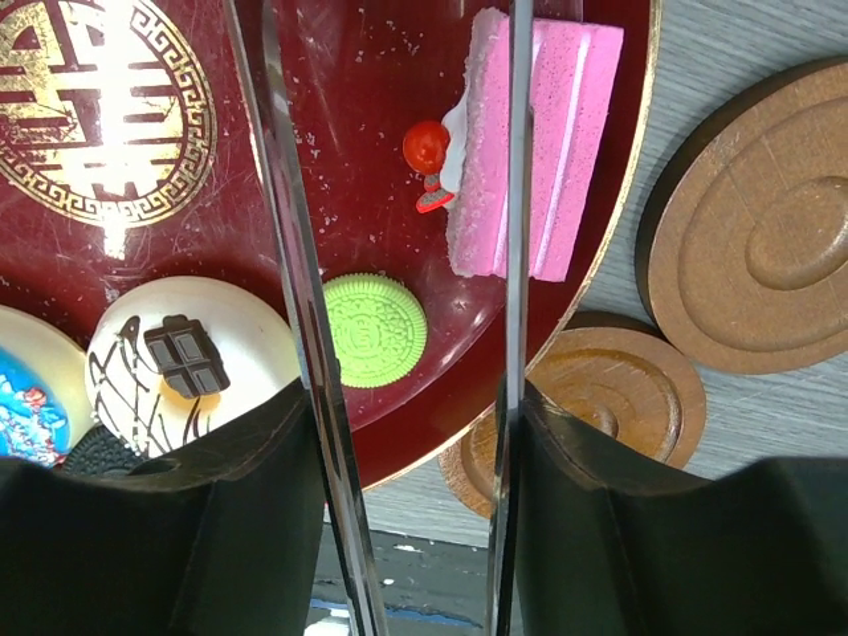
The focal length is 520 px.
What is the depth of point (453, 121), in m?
0.135
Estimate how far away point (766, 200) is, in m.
0.165
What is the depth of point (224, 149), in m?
0.152
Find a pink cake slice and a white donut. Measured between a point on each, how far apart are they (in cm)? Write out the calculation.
Pink cake slice: pixel (575, 56), depth ≈ 12.0 cm
White donut: pixel (154, 420), depth ≈ 16.5 cm
Difference in the image plane ≈ 15.4 cm
Depth difference = 16.5 - 12.0 = 4.5 cm
Straight-line distance = sqrt(difference in the image plane^2 + depth difference^2) = sqrt(15.4^2 + 4.5^2) = 16.0 cm
